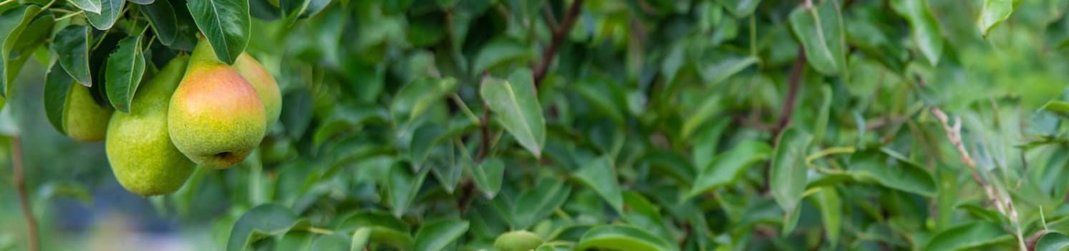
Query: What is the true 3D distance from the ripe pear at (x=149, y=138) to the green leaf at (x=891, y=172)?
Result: 56.0 cm
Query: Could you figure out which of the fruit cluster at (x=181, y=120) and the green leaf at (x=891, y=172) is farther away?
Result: the green leaf
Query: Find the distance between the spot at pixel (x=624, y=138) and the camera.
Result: 132.8 cm
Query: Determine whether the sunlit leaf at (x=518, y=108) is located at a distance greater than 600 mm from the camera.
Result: yes
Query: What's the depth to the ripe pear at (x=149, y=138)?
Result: 95.3 cm
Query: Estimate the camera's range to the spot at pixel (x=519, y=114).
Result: 108.0 cm
